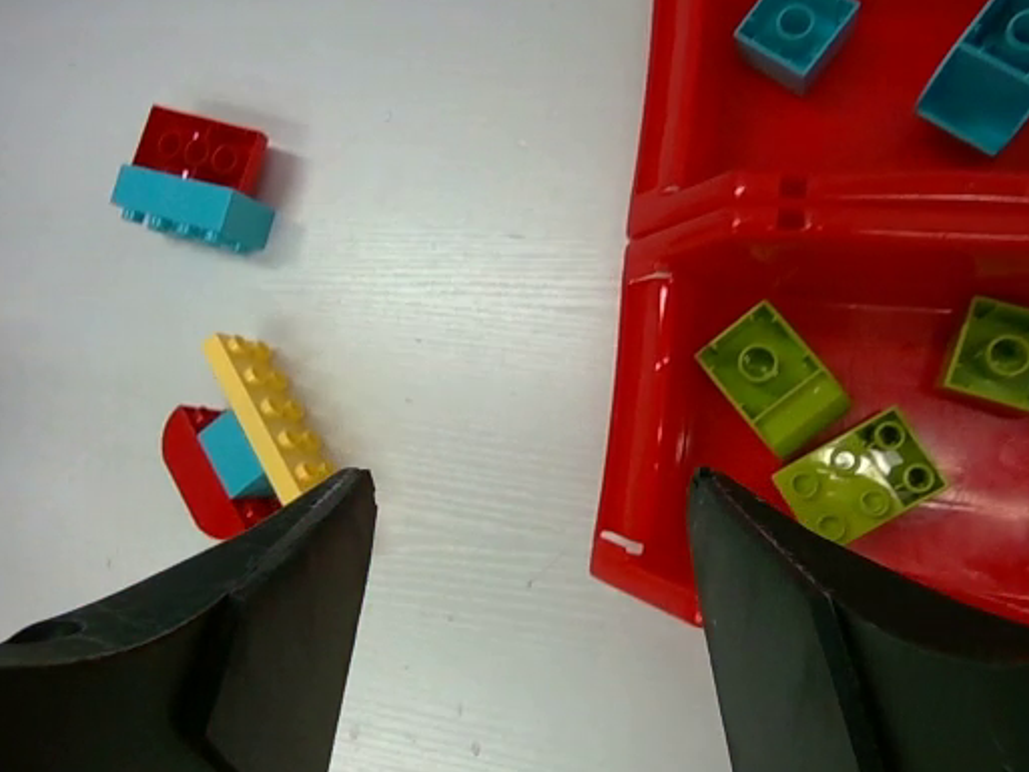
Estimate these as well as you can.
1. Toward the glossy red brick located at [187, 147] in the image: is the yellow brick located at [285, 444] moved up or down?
up
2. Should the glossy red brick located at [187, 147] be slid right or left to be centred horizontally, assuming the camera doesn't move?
right
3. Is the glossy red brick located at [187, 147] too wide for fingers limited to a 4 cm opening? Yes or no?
no
